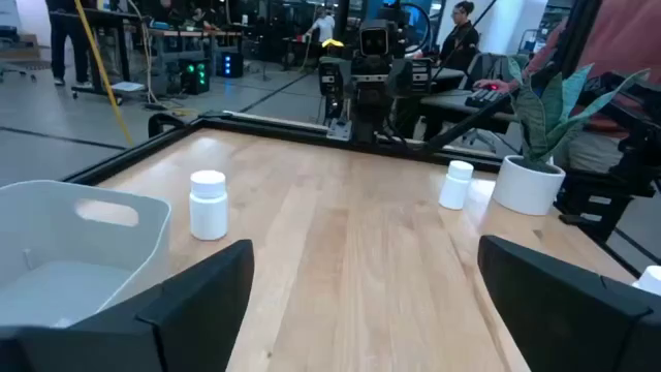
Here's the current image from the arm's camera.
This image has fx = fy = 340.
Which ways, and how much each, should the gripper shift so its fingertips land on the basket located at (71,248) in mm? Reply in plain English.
Approximately 262 millimeters left, 106 millimeters down and 181 millimeters forward.
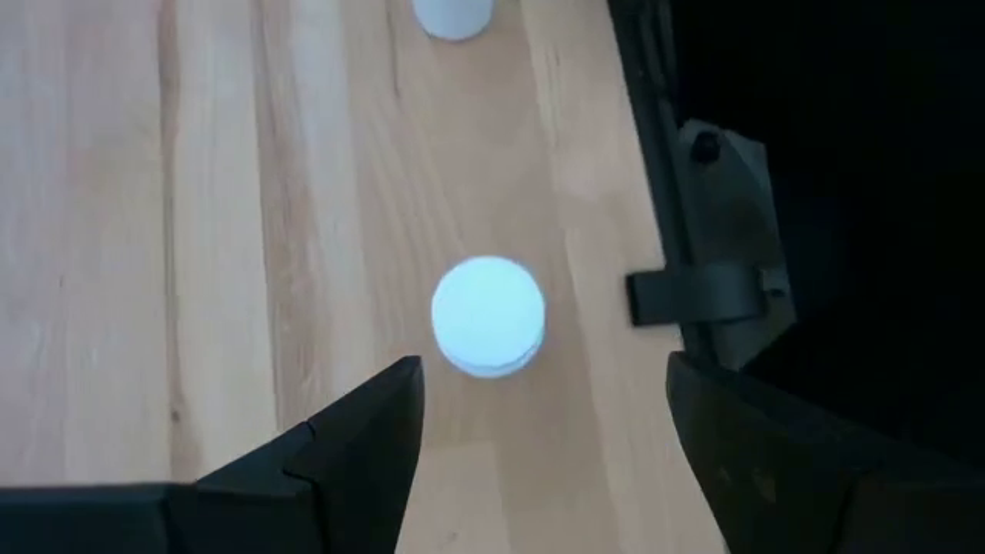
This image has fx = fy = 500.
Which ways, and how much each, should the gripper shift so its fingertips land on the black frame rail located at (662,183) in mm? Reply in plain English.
Approximately 69 millimeters right, 18 millimeters up and 146 millimeters forward.
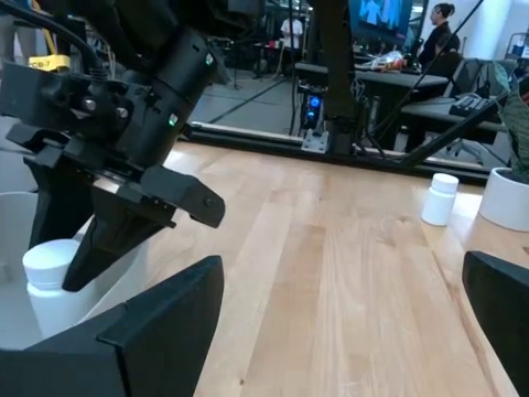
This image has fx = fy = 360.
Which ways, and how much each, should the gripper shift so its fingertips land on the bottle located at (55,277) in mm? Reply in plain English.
Approximately 177 millimeters left, 70 millimeters down and 104 millimeters forward.
